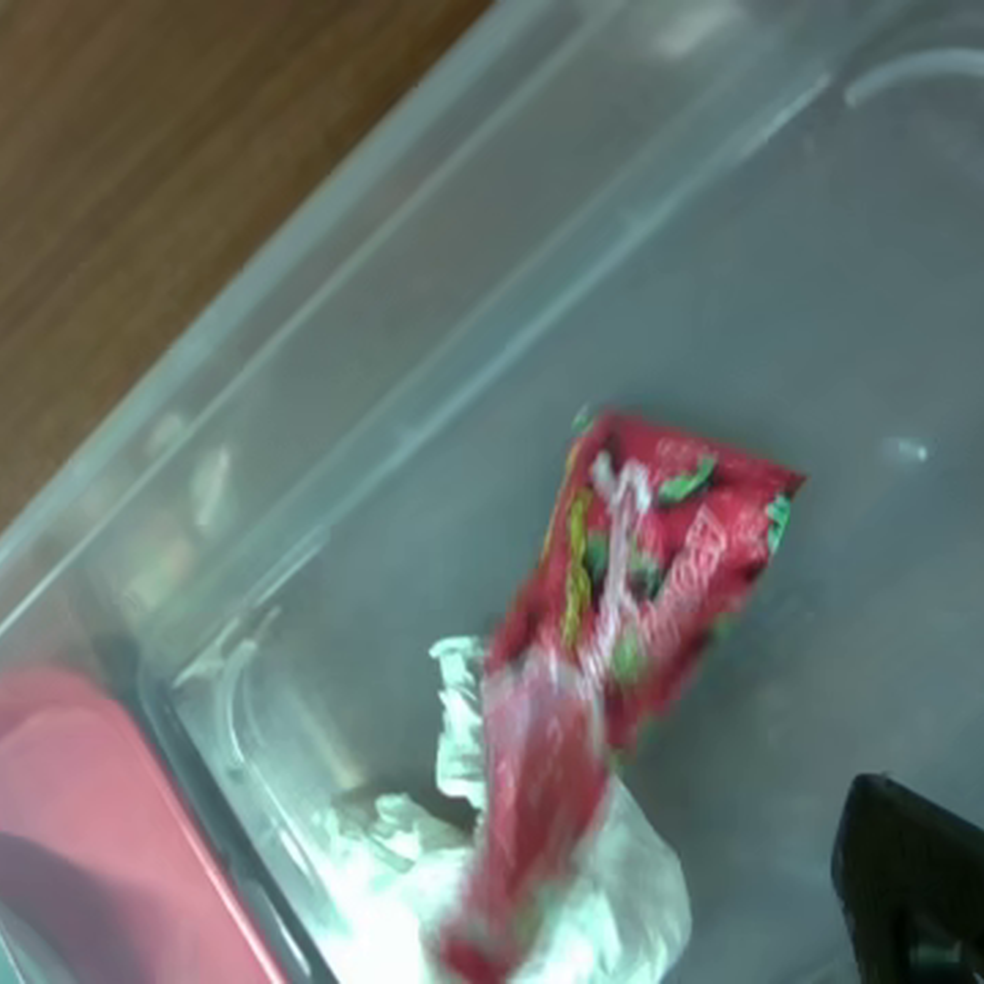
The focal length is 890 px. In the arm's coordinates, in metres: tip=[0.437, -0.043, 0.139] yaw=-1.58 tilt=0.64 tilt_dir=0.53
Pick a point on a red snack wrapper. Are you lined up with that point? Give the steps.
Red snack wrapper: at (654, 591)
Where the gripper would land if it went straight down: (574, 706)
Offset right in the image: about 0.016 m
Offset up in the image: about 0.023 m
Image right, in the arm's axes = (cos(yaw), sin(yaw)) = (cos(-1.58), sin(-1.58)) = (-0.009, -1.000)
Image up, in the arm's axes = (-sin(yaw), cos(yaw)) = (1.000, -0.009)
Move = offset right * image right + offset up * image up = 0.016 * (-0.009, -1.000) + 0.023 * (1.000, -0.009) = (0.023, -0.016) m
New position = tip + move = (0.437, -0.043) + (0.023, -0.016) = (0.460, -0.059) m
Distance to move = sqrt(0.023^2 + (-0.016)^2) = 0.028 m
Lined up (within 0.02 m)? 0.028 >= 0.02, so no
